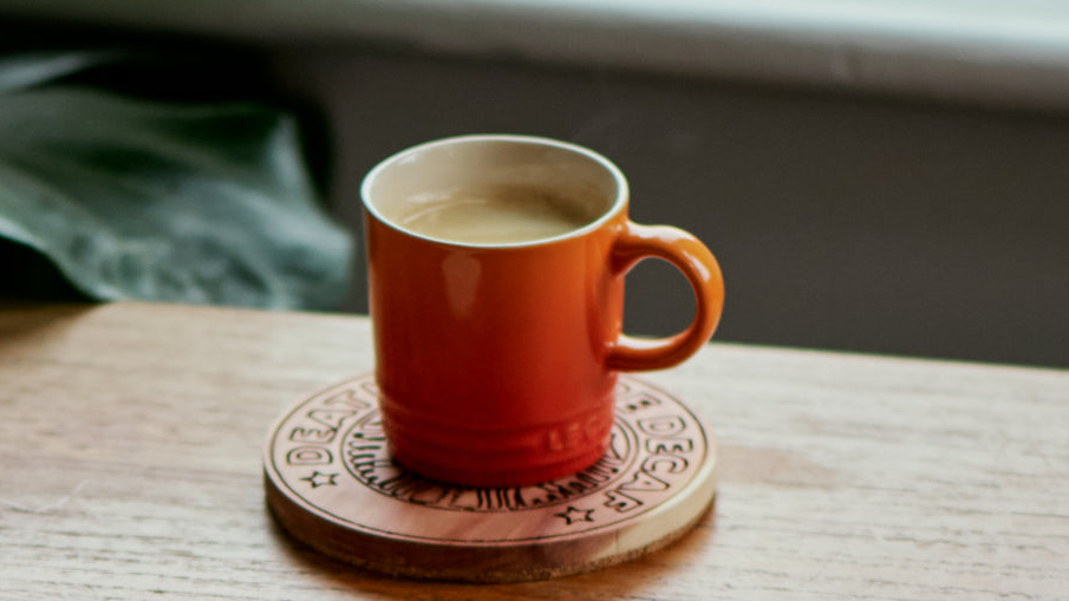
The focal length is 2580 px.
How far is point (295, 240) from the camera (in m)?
0.760
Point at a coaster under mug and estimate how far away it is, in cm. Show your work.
Location: (486, 520)
Edges: (267, 492), (711, 496)
Size in the image = √((711 − 267)² + (496 − 492)²) = 444 px
Physical size ≈ 10.1 cm
Distance from the camera = focal length × physical size / size in the image = 2580 × 10.1 / 444 = 58.7 cm
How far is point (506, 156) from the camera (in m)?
0.606
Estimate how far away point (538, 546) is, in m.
0.569
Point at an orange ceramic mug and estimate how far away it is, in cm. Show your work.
Location: (509, 302)
Edges: (496, 484), (523, 136)
Size in the image = √((523 − 496)² + (484 − 136)²) = 349 px
Physical size ≈ 7.9 cm
Distance from the camera = focal length × physical size / size in the image = 2580 × 7.9 / 349 = 58.4 cm
